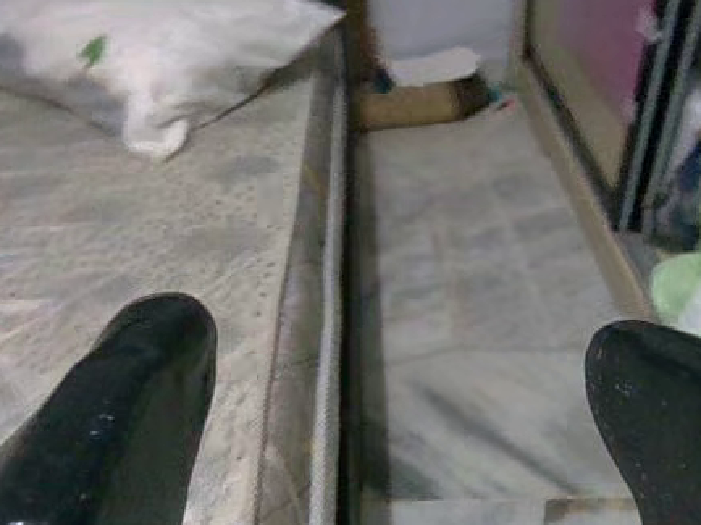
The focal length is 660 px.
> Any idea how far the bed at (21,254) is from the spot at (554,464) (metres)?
Approx. 0.72 metres
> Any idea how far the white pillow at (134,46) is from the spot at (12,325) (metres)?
Approx. 0.44 metres
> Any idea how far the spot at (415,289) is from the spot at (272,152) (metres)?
Approx. 0.44 metres
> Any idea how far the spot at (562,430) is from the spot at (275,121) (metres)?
Approx. 0.59 metres
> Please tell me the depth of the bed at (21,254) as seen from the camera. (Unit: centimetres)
Approx. 72 centimetres
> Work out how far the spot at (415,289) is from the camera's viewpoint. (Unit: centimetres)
Approx. 118 centimetres
